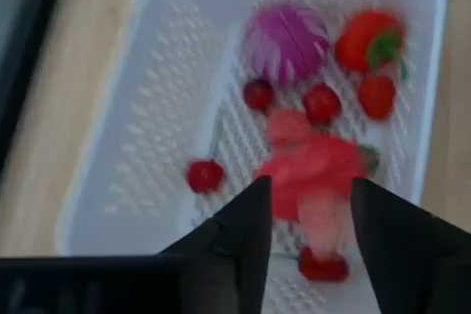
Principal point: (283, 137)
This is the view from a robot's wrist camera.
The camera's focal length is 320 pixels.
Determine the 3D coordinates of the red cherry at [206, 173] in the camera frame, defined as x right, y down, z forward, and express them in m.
(-0.051, 0.024, 0.213)
